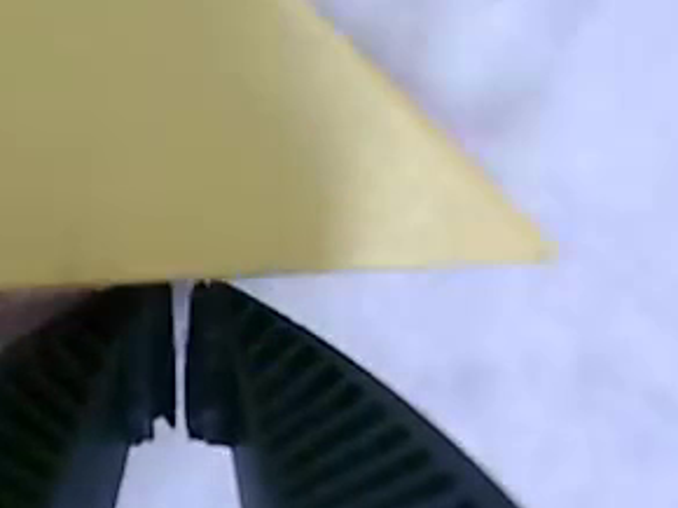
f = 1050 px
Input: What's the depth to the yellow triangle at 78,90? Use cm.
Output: That's 9.7 centimeters.
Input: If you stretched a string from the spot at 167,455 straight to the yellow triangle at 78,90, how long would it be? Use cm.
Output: roughly 5.2 centimeters
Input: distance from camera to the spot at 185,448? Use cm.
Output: 13.1 centimeters or so.
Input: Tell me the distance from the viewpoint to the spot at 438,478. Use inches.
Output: Looks like 3.8 inches.
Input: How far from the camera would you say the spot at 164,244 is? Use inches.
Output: 4.1 inches.
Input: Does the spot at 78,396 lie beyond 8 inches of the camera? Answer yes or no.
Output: No
